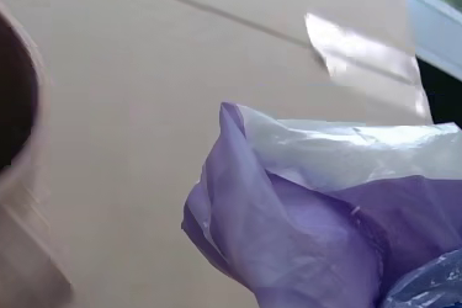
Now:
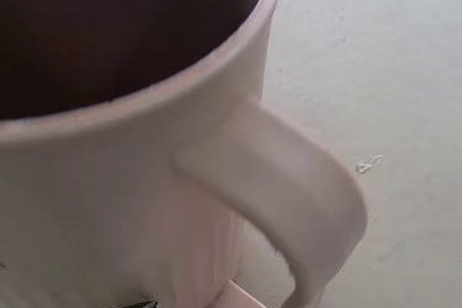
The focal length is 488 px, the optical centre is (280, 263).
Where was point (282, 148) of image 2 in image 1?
[37, 254]
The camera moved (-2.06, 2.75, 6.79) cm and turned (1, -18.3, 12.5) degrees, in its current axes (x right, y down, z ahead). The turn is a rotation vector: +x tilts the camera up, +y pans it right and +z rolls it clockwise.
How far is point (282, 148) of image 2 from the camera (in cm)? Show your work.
In image 1: (37, 254)
Lens distortion: small
Without the rotation = (37, 254) rotated by (-1, 18.3, -12.5) degrees = (213, 295)
Parallax in y = 295 - 148 = 147 px
Pixels from centre = 295 - 263 = 32 px
Depth = (focal length * move down - pixels from centre * move ahead) / parallax = (488 * 2.75 - 32 * 6.79) / 147 = (1342 - 217.28) / 147 = 1124.72 / 147 = 7.7 cm
